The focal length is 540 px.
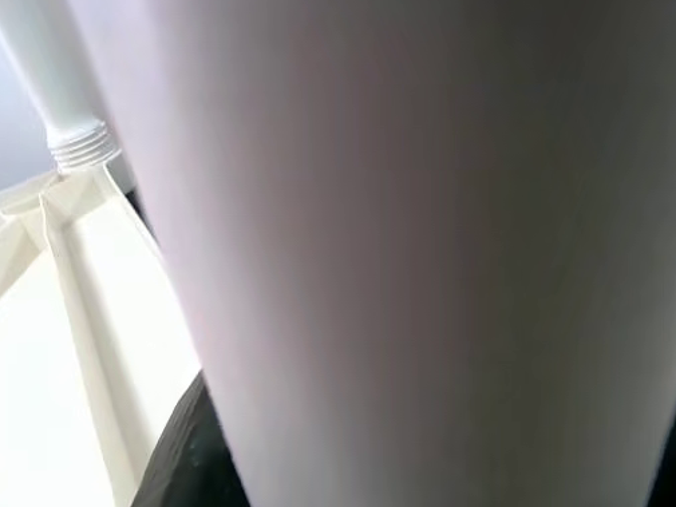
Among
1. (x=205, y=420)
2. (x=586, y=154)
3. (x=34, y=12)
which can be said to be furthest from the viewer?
(x=34, y=12)

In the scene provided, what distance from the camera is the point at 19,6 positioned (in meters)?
0.405

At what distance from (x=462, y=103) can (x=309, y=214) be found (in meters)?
0.016

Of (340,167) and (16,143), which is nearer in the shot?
(340,167)

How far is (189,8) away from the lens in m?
0.042

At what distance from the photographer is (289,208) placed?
0.046 m

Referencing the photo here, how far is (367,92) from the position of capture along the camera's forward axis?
4.1cm

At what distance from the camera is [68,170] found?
43.5cm

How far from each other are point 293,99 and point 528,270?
2.5 centimetres

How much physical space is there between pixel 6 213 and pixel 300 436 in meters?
0.419

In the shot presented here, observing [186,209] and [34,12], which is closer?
[186,209]

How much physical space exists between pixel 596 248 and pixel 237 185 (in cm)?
3.2

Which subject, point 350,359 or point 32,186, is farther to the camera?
point 32,186

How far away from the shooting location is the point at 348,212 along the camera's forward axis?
45 mm

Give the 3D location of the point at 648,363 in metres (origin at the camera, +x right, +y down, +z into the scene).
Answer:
(0.032, 0.011, 0.055)

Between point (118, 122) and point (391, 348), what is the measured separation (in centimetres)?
3.4

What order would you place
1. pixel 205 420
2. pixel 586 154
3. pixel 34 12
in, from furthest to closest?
pixel 34 12, pixel 205 420, pixel 586 154

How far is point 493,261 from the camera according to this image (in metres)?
0.046

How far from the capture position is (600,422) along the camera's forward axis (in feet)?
0.185

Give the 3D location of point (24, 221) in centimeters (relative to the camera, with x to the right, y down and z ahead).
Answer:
(-22.8, -2.4, 40.6)

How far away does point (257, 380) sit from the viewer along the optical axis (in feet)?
0.189

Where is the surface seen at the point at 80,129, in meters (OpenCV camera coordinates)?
(-0.209, -0.102, 0.448)
